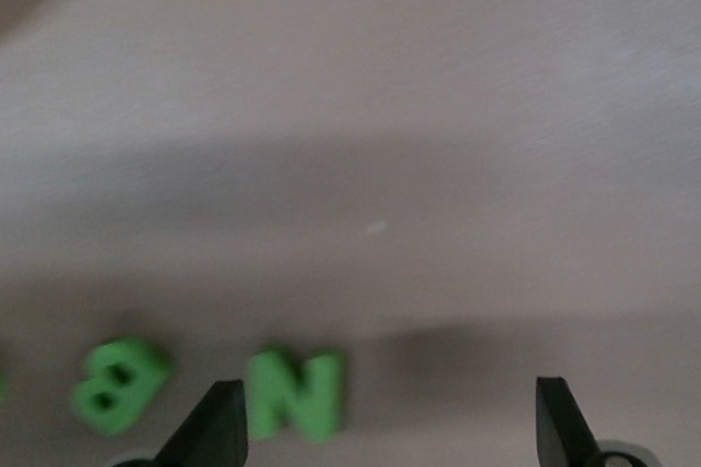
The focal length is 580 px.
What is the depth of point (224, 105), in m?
0.203
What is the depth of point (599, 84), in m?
0.196
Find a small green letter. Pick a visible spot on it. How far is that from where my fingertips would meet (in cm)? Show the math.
Where the fingertips would meet: at (390, 395), depth ≈ 16.4 cm
Small green letter: at (129, 370), depth ≈ 21.0 cm
Ahead = object depth − fingertip depth = 21.0 − 16.4 = 4.6 cm
Right of the fingertips ≈ -9.8 cm
Down from the fingertips ≈ 0.8 cm
Distance = √(ahead² + right² + down²) = √(4.6² + (-9.8)² + 0.8²) = 10.9 cm
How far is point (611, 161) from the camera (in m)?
0.198
